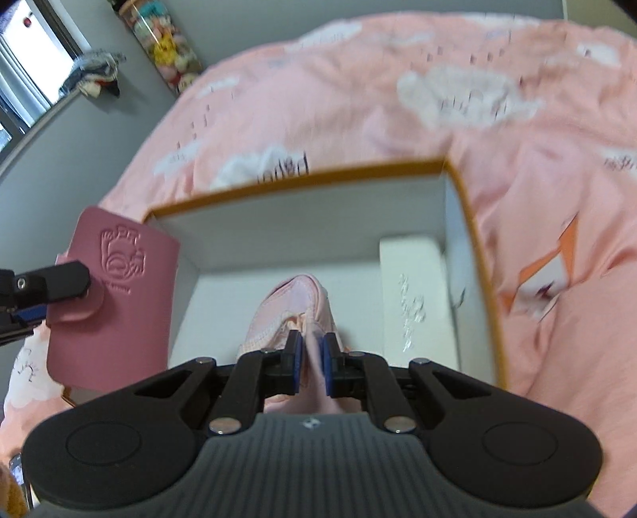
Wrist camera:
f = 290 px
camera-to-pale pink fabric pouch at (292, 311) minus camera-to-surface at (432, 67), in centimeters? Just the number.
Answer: -21.4
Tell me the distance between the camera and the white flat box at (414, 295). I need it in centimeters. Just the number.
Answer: 23.6
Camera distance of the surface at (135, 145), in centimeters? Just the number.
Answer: 145.3
